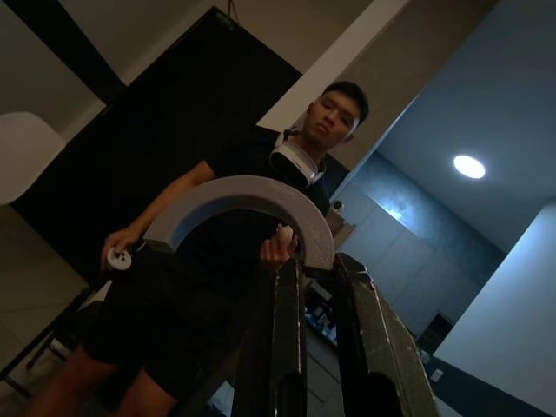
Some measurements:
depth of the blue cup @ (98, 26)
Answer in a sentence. No blue cup in view, so I can't say.
For the log: distance between point (284, 191) and the pale curved guard @ (244, 195)? Tell me briefly. Estimated: 0.014 m.
